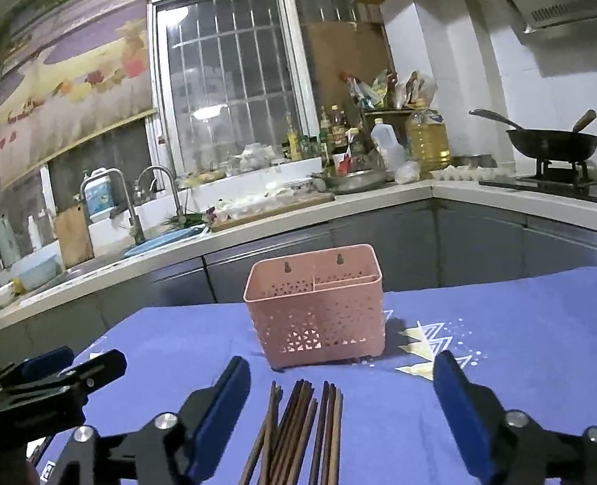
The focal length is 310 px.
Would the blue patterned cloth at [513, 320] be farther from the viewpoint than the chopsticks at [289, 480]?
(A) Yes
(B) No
(A) Yes
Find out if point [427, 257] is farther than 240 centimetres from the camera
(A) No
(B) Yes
(A) No
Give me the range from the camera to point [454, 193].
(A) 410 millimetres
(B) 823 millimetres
(B) 823 millimetres
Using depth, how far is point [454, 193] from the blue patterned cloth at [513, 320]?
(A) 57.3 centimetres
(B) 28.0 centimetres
(A) 57.3 centimetres
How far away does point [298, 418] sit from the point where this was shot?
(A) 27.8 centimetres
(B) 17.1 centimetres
(A) 27.8 centimetres
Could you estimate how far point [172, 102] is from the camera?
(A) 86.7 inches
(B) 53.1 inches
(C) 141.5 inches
(B) 53.1 inches
